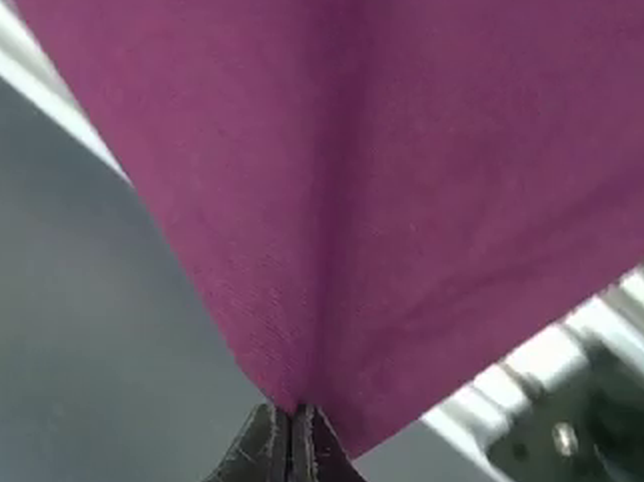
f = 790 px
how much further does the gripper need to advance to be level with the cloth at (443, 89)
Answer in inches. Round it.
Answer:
5 inches
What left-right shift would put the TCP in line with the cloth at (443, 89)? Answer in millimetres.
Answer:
right 45 millimetres
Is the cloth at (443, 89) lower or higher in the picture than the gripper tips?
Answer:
higher
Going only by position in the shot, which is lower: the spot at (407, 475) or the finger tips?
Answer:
the spot at (407, 475)
